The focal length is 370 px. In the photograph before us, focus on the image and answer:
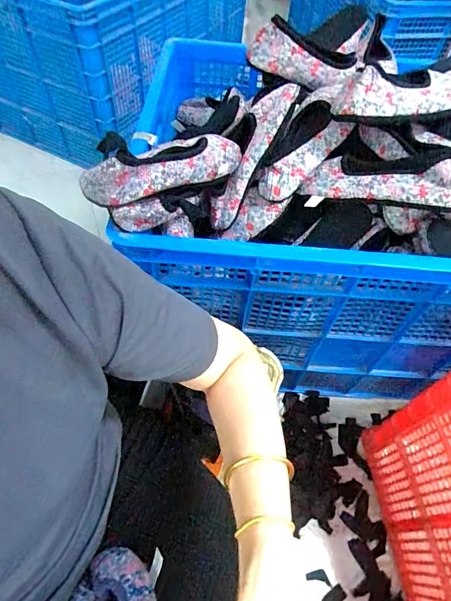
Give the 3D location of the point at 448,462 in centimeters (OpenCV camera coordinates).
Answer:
(36.6, 26.5, 60.3)

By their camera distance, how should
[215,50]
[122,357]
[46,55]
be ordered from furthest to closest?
[46,55], [215,50], [122,357]

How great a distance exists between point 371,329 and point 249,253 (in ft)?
1.085

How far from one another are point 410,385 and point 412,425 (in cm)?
24.5

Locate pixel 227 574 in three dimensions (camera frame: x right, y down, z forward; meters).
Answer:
(0.002, 0.342, 0.459)

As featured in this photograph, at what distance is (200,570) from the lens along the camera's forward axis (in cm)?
46.3

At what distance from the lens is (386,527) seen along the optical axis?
0.789m

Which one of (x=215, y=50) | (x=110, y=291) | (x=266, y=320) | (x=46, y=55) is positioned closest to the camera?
(x=110, y=291)

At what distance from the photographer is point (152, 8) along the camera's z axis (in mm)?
1208

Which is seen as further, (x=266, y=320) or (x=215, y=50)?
(x=215, y=50)

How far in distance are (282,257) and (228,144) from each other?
8.13 inches

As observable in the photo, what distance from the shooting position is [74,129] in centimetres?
131.1

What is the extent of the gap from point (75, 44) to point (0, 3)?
276 mm

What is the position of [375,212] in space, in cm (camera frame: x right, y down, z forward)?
(24.4, -14.3, 59.7)

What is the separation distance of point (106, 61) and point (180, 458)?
113.7 centimetres

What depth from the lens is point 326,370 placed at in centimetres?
82.9

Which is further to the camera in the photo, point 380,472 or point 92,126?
point 92,126

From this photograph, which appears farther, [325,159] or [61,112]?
[61,112]

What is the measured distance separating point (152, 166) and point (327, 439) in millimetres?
737

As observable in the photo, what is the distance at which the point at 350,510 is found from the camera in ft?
2.623

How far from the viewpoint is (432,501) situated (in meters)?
0.651

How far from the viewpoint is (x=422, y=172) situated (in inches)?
20.42

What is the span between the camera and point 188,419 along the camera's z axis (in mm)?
548
